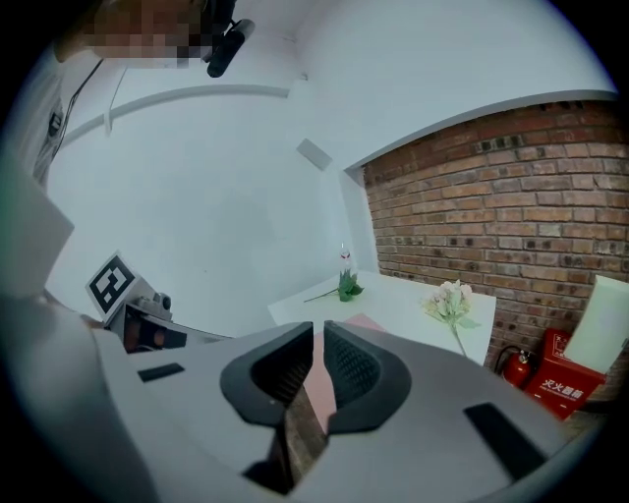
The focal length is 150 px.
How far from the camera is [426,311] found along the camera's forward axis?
0.416 meters

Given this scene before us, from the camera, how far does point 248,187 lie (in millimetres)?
777

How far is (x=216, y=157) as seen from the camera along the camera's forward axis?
2.238 ft

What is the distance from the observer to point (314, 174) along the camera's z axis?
37.94 inches

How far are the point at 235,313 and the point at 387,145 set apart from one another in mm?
1201

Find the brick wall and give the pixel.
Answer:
(492, 205)

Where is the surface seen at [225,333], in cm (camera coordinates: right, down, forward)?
(-52.0, 45.9, 72.9)

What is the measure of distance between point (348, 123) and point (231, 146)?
2.340 ft

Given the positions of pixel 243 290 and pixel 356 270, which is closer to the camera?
pixel 243 290

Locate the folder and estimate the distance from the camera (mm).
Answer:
(364, 322), 391 mm

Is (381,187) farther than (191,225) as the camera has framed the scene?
Yes

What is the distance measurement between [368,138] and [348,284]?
0.765 meters

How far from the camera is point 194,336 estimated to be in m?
0.102

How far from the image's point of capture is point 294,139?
888 millimetres

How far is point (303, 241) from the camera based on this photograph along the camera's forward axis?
3.083 feet

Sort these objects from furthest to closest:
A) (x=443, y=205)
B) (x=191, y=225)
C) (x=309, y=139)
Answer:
(x=309, y=139)
(x=191, y=225)
(x=443, y=205)

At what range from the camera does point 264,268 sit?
83.6cm

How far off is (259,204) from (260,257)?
1.017 feet

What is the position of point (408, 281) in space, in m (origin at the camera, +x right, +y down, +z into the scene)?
(0.455, 0.131, 0.650)
